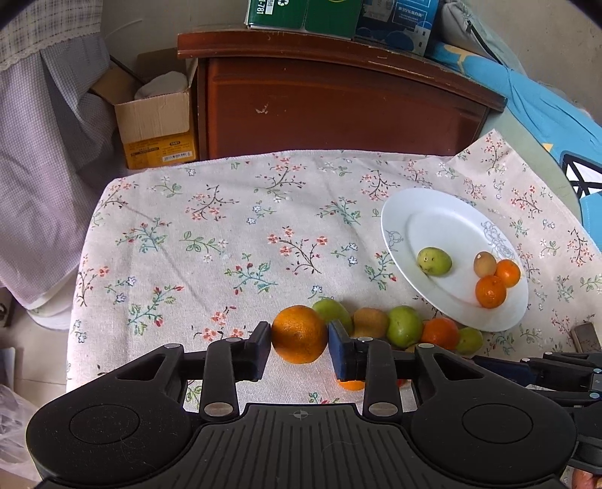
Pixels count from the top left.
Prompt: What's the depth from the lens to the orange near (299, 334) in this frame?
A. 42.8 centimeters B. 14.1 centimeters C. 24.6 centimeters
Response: B.

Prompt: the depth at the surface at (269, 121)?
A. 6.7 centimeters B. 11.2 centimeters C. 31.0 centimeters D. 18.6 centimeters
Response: C.

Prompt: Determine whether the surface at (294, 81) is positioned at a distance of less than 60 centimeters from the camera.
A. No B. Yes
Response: B.

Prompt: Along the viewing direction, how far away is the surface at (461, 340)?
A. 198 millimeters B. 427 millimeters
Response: A.

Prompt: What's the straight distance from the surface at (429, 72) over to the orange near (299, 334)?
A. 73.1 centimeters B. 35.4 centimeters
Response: B.

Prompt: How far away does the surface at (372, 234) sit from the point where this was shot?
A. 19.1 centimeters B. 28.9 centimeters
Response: B.

